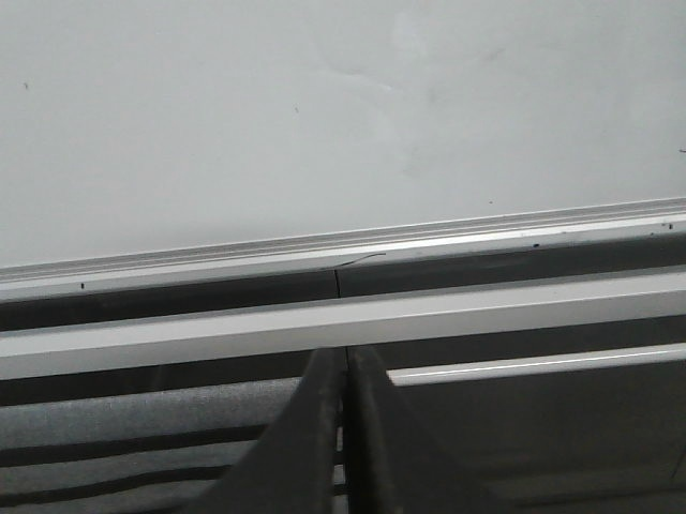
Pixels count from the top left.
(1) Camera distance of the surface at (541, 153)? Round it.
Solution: Approx. 9 inches
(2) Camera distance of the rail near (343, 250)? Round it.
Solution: Approx. 10 inches
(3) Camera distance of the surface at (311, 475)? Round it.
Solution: Approx. 3 inches
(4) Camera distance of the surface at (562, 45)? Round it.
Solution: Approx. 8 inches
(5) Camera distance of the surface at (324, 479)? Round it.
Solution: Approx. 3 inches
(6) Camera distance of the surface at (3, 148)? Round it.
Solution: Approx. 9 inches
